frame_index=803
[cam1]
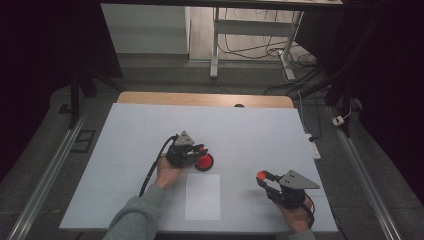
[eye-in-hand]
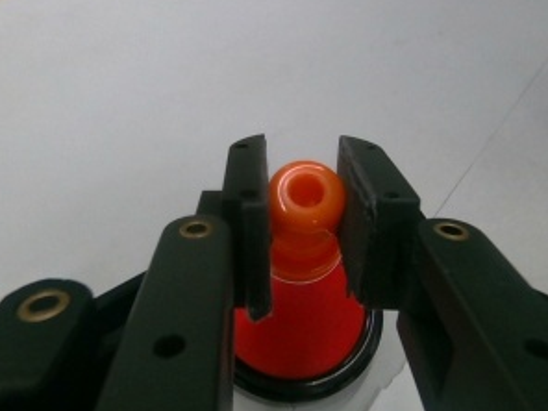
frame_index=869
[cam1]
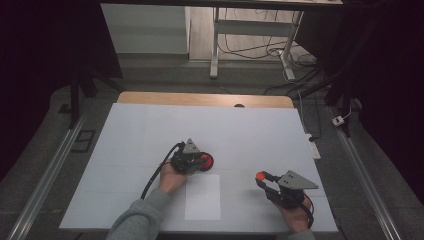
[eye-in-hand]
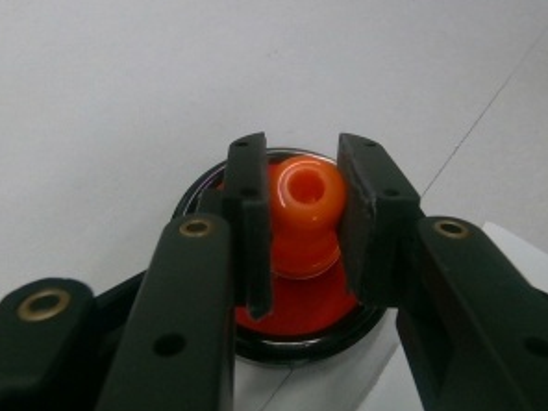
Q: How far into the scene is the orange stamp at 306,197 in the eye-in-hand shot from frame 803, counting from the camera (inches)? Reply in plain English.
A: Around 4.1 in.
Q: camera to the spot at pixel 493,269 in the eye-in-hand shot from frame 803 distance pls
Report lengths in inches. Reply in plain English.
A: 2.5 in, roughly.
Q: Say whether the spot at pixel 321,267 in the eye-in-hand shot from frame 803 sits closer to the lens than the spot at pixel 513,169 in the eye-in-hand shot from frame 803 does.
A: yes
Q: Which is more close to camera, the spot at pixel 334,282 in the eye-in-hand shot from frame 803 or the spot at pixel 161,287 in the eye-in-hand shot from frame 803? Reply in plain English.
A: The spot at pixel 161,287 in the eye-in-hand shot from frame 803 is nearer.
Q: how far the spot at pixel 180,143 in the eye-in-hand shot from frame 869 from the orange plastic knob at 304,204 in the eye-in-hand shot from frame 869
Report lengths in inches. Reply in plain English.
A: roughly 2.8 in
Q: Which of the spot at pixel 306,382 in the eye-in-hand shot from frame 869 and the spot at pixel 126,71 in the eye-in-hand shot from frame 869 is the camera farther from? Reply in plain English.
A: My answer is the spot at pixel 126,71 in the eye-in-hand shot from frame 869.
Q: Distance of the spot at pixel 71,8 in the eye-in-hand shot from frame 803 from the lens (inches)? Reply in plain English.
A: Close to 10.2 in.
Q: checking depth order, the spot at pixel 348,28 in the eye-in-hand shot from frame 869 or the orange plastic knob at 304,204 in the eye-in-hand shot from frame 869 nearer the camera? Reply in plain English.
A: The orange plastic knob at 304,204 in the eye-in-hand shot from frame 869 is nearer the lens.
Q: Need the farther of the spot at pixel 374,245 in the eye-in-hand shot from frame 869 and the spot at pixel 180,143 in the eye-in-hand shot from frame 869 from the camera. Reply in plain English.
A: My answer is the spot at pixel 180,143 in the eye-in-hand shot from frame 869.
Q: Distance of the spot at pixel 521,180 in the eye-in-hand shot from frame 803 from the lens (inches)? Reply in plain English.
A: About 8.2 in.
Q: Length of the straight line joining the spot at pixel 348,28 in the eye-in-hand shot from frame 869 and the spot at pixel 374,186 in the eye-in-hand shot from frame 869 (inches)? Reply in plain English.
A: That's roughly 5.3 in.
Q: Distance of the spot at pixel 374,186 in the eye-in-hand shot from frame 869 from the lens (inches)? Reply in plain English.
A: 3.1 in from the camera.
